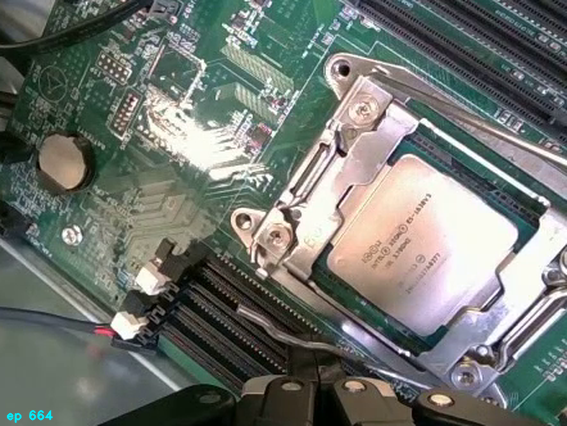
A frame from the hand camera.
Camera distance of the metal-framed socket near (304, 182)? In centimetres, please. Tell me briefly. 15.0 centimetres or so.
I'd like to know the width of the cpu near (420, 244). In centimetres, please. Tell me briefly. Around 4.1 centimetres, I'd say.
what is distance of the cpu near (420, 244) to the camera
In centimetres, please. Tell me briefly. Approximately 14.1 centimetres.
